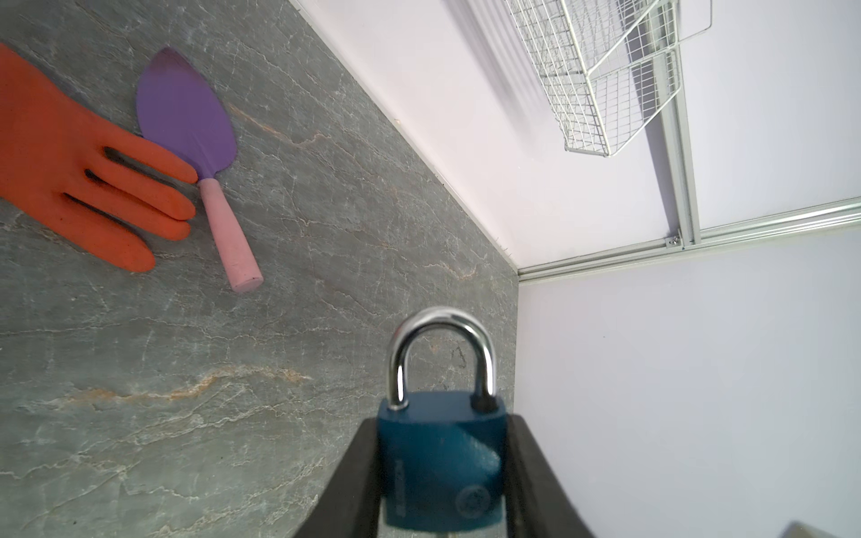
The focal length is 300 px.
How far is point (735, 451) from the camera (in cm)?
49.8
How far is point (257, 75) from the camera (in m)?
0.351
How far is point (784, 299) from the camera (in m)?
0.544
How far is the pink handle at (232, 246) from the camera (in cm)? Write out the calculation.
Actual span ≈ 10.6 cm
Edge pixels: (205, 178), (250, 290)
Apparent span = √((250 − 205)² + (290 − 178)²) = 121 px
Depth = focal length × actual span / apparent span = 300 × 10.6 / 121 = 26.3 cm
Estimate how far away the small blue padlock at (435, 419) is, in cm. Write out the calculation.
Actual span ≈ 3.6 cm
Edge pixels: (377, 422), (505, 416)
Apparent span = √((505 − 377)² + (422 − 416)²) = 128 px
Depth = focal length × actual span / apparent span = 300 × 3.6 / 128 = 8.4 cm
